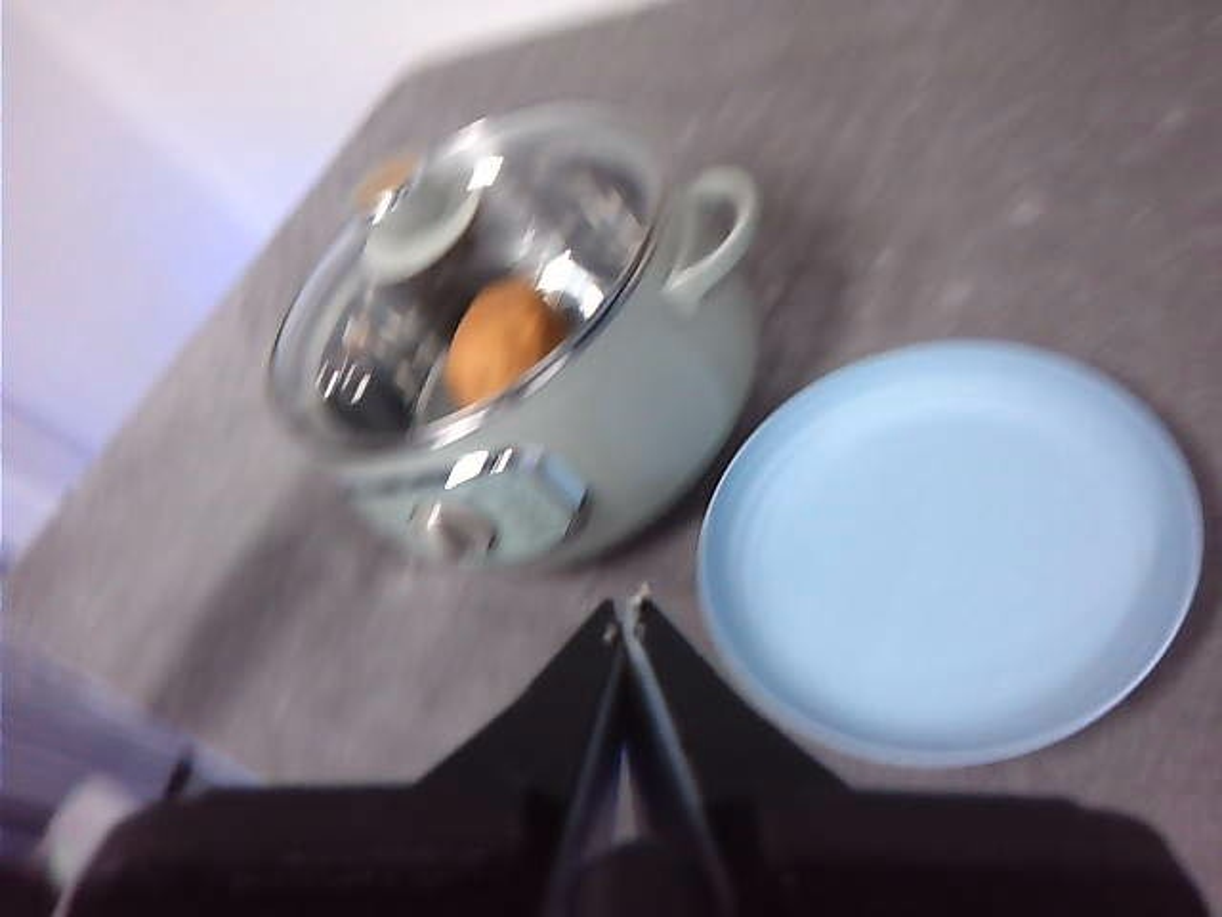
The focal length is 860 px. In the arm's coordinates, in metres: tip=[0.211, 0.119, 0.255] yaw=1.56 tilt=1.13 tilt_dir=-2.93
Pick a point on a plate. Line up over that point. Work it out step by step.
Plate: pixel (951, 543)
Where the gripper would land: below the picture
Error right in the picture ≈ 0.052 m
Error up in the picture ≈ 0.151 m
Picture right, in the arm's axes = (cos(yaw), sin(yaw)) = (cos(1.56), sin(1.56)) = (0.011, 1.000)
Picture up, in the arm's axes = (-sin(yaw), cos(yaw)) = (-1.000, 0.011)
Move = error right × picture right + error up × picture up = 0.052 × (0.011, 1.000) + 0.151 × (-1.000, 0.011) = (-0.150, 0.054) m
Goal = tip + move = (0.211, 0.119) + (-0.150, 0.054) = (0.061, 0.173) m
Distance to move = √((-0.150)² + 0.054²) = 0.159 m
Lined up before the move (within 0.02 m)? 0.159 ≥ 0.02, so no
